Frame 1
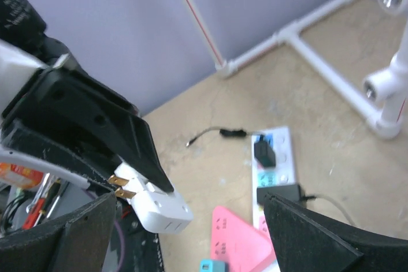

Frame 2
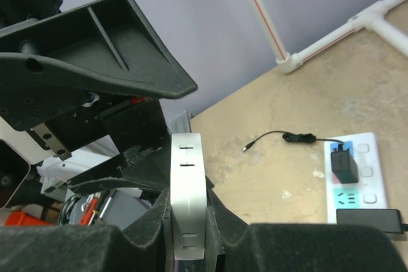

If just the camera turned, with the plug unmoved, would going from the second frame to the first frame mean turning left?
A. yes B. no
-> B
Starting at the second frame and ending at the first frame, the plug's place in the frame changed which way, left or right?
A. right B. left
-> B
